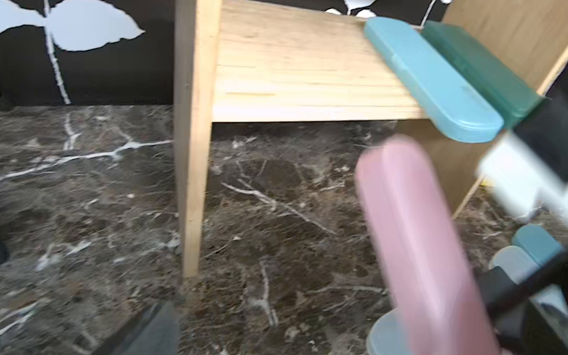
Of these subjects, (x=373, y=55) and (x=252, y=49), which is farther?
(x=373, y=55)

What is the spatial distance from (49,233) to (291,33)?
12.41 inches

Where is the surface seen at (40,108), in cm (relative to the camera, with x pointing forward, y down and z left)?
(53.6, -9.4, 32.0)

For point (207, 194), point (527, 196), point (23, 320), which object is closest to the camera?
point (527, 196)

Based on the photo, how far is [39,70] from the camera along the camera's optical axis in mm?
535

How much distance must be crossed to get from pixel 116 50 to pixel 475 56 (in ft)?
1.64

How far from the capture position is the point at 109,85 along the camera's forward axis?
57.4 centimetres

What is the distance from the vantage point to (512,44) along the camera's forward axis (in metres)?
0.38

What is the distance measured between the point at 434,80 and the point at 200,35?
0.749 ft

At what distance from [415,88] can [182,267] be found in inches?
11.91

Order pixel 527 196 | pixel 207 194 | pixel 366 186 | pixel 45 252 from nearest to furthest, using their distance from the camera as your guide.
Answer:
pixel 527 196 → pixel 366 186 → pixel 45 252 → pixel 207 194

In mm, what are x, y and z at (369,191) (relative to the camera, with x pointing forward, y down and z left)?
(187, 7, -47)

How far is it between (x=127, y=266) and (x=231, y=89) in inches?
9.10

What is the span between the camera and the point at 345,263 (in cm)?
44.8

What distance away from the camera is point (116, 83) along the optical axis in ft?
1.88

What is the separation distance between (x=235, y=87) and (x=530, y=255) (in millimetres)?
500

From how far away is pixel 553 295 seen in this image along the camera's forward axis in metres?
0.15

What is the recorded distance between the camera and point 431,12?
632mm

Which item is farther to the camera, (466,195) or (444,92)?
(466,195)

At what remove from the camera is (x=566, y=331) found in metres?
0.07

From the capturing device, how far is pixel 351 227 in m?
0.49

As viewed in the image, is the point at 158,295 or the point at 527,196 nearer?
the point at 527,196

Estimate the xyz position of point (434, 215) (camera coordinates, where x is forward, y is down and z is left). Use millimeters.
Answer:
(177, 19, -80)
